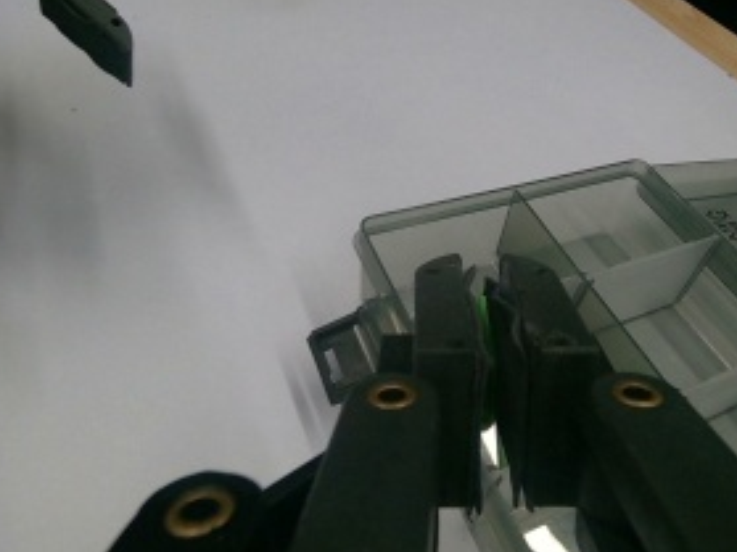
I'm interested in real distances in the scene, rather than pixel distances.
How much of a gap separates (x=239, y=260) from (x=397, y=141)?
0.363 feet

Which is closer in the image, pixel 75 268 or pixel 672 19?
pixel 75 268

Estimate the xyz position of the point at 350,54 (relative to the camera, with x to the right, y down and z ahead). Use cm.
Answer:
(-1.1, -13.8, 35.7)

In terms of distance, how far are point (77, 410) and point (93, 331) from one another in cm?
3.2

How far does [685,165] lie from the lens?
10.81 inches

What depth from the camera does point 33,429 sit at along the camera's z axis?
19.4cm

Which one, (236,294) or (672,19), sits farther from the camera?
(672,19)

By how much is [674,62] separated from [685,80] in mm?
24

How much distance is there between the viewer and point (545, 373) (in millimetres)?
73

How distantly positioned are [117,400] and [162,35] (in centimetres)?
24.6

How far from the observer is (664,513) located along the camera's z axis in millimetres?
49

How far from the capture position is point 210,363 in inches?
8.33

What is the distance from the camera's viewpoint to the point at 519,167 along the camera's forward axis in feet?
0.963

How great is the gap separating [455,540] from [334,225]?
141 mm

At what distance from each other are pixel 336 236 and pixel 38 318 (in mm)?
116

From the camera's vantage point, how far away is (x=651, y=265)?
20.0 centimetres

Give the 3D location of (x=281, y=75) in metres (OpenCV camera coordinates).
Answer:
(-0.050, -0.116, 0.337)

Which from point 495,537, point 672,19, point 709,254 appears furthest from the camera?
point 672,19

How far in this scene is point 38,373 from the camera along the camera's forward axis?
208 mm

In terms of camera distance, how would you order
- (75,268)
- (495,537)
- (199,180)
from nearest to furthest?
(495,537)
(75,268)
(199,180)

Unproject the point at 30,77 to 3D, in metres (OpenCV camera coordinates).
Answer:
(-0.177, -0.105, 0.321)

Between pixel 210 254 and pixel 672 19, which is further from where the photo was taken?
pixel 672 19

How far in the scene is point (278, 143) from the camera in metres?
0.296
